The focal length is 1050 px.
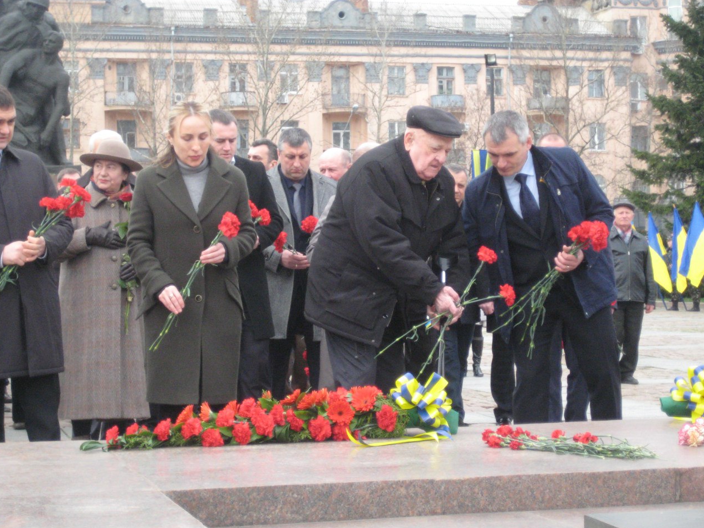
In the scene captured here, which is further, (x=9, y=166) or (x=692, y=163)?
(x=692, y=163)

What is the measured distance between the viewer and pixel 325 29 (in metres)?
50.5

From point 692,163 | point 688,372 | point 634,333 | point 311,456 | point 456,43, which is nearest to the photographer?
point 311,456

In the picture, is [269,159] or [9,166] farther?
[269,159]

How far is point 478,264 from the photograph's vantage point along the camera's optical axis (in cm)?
631

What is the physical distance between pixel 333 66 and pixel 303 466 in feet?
171

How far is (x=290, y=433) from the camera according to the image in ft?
15.3

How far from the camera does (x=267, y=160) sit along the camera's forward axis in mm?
8476

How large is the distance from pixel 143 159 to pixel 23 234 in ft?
153

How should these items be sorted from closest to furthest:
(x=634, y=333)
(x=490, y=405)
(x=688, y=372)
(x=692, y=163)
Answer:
(x=688, y=372) < (x=490, y=405) < (x=634, y=333) < (x=692, y=163)

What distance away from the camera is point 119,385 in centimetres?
674

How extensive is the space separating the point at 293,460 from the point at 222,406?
1.48 metres

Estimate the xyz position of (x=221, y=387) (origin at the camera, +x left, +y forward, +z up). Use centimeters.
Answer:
(69, 554, -65)

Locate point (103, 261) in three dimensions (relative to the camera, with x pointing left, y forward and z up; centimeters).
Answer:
(156, 663, 2)

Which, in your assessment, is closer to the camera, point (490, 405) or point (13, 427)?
point (13, 427)

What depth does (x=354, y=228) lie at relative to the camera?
5297 millimetres

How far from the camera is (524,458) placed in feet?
14.2

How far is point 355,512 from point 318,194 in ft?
12.9

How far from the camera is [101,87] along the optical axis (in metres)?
50.9

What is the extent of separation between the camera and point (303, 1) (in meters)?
56.0

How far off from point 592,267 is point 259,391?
2072 millimetres

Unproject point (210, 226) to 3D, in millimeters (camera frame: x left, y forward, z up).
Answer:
(756, 5616, 197)

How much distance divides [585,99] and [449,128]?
1874 inches
